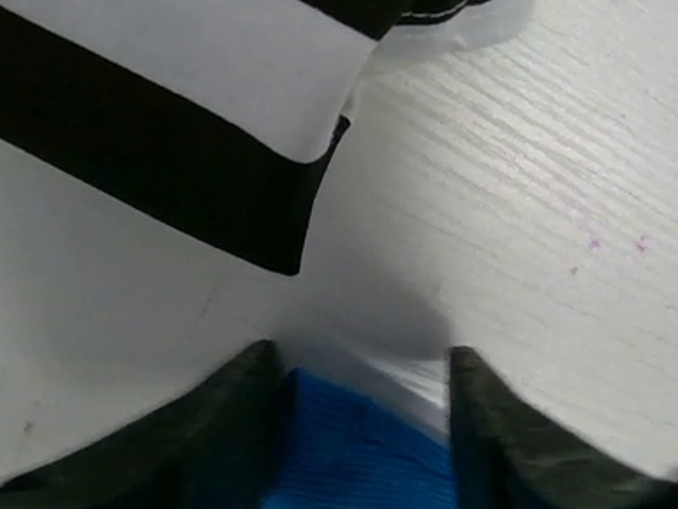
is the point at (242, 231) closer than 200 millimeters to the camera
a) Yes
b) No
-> a)
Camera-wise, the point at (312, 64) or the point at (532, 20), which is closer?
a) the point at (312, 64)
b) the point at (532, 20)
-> a)
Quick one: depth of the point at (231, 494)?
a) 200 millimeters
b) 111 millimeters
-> b)
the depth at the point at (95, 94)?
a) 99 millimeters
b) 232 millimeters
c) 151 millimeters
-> a)
